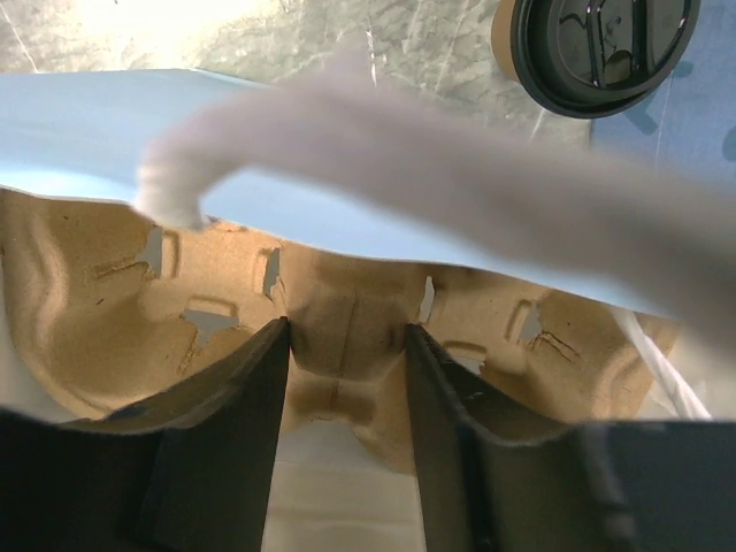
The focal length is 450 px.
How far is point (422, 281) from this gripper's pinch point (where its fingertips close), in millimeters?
31

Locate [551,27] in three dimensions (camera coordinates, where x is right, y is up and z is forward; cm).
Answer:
(8.5, 11.6, 20.5)

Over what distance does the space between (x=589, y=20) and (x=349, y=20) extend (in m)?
0.15

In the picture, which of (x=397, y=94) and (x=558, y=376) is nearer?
(x=558, y=376)

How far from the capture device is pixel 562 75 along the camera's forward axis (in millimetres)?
213

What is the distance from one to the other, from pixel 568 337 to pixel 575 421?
31 millimetres

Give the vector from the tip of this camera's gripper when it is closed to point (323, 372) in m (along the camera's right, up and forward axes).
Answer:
(-0.009, -0.014, 0.003)

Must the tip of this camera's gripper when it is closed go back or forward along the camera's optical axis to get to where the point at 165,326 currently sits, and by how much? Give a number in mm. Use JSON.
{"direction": "forward", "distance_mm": 26}

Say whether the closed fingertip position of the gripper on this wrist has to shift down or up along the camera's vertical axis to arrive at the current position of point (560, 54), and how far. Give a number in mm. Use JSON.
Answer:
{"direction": "up", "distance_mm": 123}

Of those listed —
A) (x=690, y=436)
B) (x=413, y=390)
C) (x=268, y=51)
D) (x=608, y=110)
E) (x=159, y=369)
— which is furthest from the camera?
(x=268, y=51)

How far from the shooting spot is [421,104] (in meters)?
0.31

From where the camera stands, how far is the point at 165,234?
16.8 centimetres

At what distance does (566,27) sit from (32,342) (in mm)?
249

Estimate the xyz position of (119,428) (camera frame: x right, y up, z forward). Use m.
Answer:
(-0.034, -0.021, 0.062)

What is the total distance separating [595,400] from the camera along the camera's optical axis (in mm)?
158

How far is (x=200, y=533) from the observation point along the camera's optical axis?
7.4cm

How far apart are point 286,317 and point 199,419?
0.07 meters

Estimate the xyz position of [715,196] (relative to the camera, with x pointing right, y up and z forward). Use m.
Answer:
(0.273, 0.065, 0.348)

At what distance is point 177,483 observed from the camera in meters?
0.06

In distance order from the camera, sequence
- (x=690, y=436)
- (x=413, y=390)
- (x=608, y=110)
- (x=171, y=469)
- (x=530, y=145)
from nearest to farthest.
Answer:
(x=690, y=436)
(x=171, y=469)
(x=413, y=390)
(x=608, y=110)
(x=530, y=145)

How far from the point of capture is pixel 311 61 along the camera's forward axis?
0.30m

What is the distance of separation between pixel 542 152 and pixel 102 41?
0.31 metres

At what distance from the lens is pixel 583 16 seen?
20.5 cm

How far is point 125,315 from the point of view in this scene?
0.17 meters

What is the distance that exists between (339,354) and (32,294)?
0.10m

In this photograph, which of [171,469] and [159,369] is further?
[159,369]

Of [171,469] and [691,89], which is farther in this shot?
[691,89]
